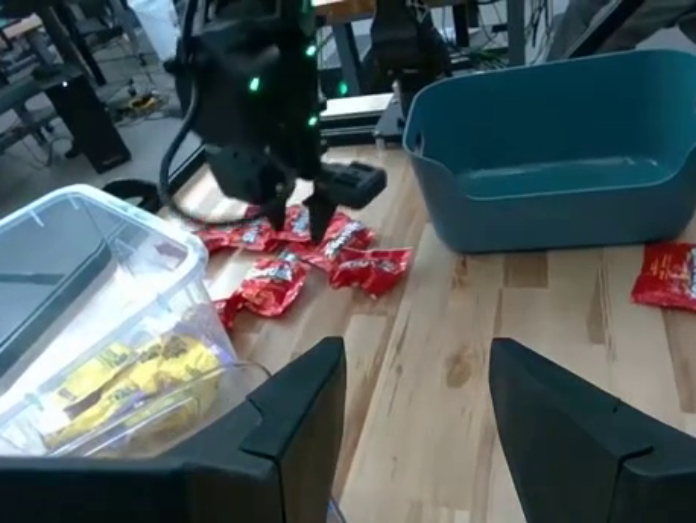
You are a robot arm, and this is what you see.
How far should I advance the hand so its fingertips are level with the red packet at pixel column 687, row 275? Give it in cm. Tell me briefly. About 29.2 cm.
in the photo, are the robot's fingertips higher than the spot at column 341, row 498 Yes.
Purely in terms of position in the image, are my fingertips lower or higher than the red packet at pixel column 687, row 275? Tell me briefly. The fingertips are lower in the image.
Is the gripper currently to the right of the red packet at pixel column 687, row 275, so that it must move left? No.
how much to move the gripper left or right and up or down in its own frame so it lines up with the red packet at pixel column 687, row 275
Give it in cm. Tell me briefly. Move 24.9 cm right and 8.3 cm down.
